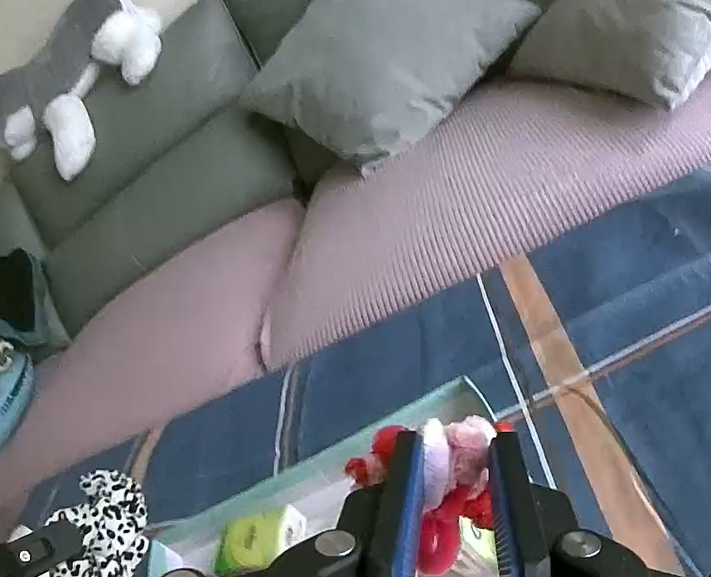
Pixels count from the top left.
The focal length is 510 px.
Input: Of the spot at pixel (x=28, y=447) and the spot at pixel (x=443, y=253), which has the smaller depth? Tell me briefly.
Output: The spot at pixel (x=443, y=253) is nearer.
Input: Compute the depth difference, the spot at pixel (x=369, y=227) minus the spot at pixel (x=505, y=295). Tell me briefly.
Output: The spot at pixel (x=369, y=227) sits 21.9 centimetres further back.
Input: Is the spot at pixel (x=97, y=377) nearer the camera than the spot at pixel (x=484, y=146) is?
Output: No
